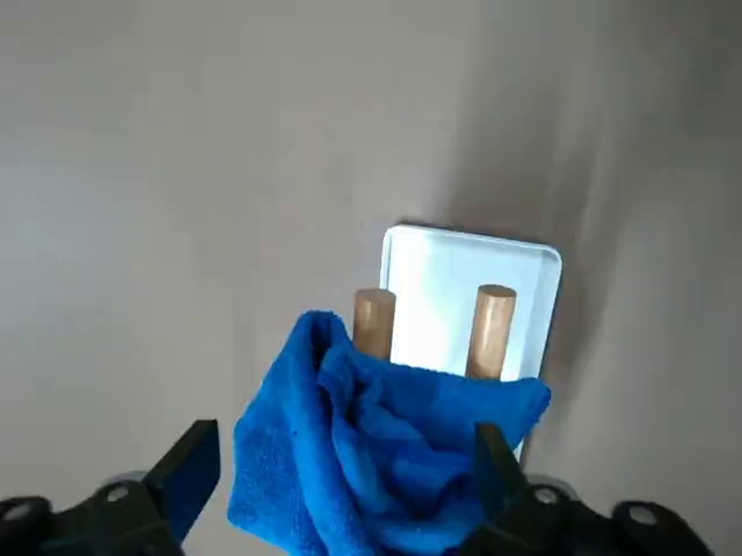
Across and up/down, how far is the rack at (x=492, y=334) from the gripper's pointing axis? It's 5.4cm right and 2.9cm up.
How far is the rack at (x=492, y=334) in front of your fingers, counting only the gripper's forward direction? 2.3cm.
